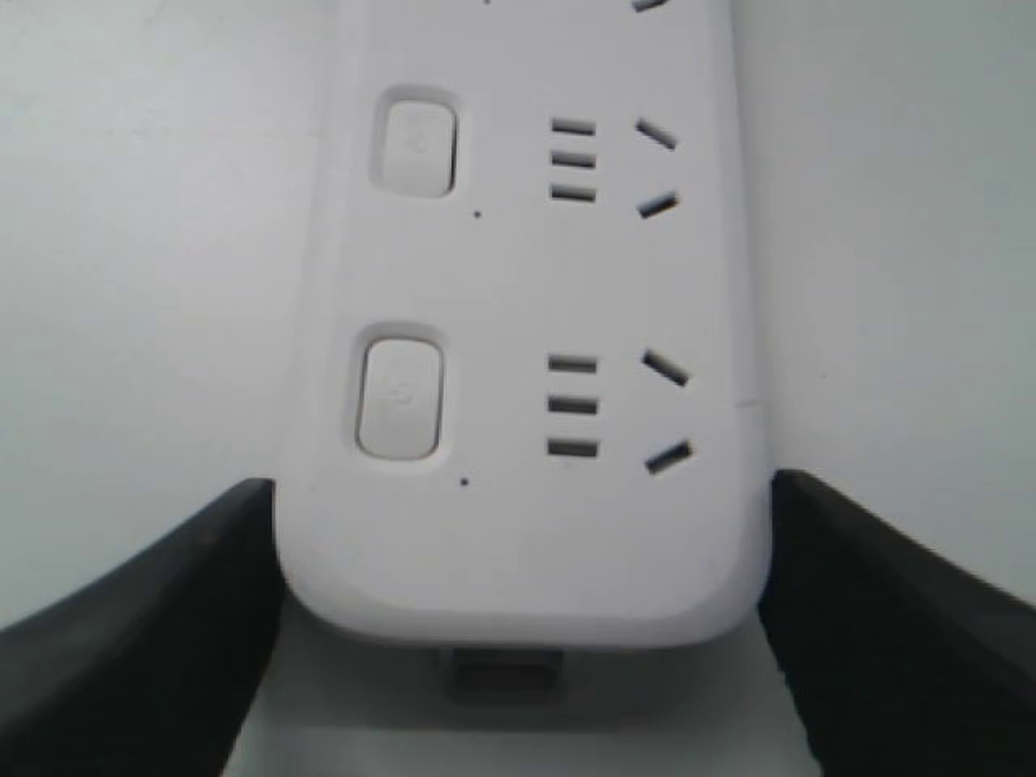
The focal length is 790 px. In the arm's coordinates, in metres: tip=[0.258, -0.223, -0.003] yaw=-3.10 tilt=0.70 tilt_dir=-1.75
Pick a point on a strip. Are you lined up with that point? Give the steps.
Strip: pixel (518, 551)
Going straight down, the gripper lands at: (526, 564)
Gap right in the image ≈ -0.004 m
Gap up in the image ≈ 0.001 m
Image right, in the arm's axes = (cos(yaw), sin(yaw)) = (cos(-3.10), sin(-3.10)) = (-0.999, -0.042)
Image up, in the arm's axes = (-sin(yaw), cos(yaw)) = (0.042, -0.999)
Move = gap right × image right + gap up × image up = -0.004 × (-0.999, -0.042) + 0.001 × (0.042, -0.999) = (0.004, -0.001) m
Goal = tip + move = (0.258, -0.223) + (0.004, -0.001) = (0.262, -0.224) m
Distance to move = √(0.004² + (-0.001)²) = 0.004 m
Lined up (within 0.02 m)? 0.004 < 0.02, so yes
